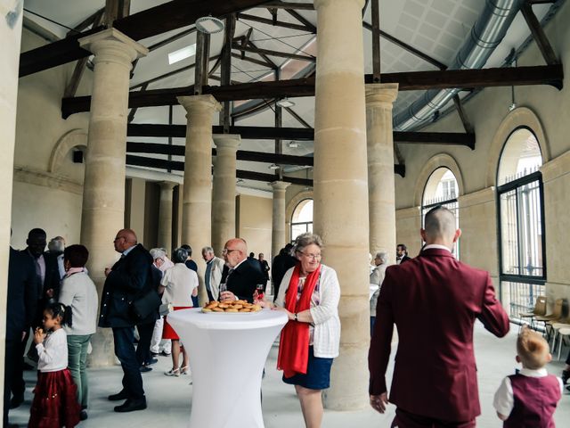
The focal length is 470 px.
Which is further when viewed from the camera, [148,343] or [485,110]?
[485,110]

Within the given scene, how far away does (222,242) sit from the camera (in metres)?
11.9

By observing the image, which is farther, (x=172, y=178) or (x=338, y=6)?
(x=172, y=178)

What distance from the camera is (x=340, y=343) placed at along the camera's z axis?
4.48m

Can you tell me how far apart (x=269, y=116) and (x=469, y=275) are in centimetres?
1723

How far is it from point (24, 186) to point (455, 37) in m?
10.6

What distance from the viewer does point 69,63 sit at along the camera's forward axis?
468 inches

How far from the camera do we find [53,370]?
3639mm

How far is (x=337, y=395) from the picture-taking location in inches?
175

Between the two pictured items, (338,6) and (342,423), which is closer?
(342,423)

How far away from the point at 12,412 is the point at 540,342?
14.4 feet

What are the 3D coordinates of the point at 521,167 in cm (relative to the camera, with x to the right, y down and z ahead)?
(1239, -245, 2438)

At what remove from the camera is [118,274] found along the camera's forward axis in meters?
4.29

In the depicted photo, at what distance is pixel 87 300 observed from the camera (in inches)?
162

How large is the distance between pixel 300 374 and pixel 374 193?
6.24 meters

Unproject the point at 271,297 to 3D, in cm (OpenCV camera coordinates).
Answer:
(-51, 308, 1720)

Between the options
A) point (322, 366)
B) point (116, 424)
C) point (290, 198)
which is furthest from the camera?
point (290, 198)

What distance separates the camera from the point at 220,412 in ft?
10.4

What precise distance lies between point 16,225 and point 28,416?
7.53 metres

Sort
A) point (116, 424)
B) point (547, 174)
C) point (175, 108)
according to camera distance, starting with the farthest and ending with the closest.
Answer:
point (175, 108), point (547, 174), point (116, 424)

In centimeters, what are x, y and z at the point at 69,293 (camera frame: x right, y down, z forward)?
(-185, 69, 401)

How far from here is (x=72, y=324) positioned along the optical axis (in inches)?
158

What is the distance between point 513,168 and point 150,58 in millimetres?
10047
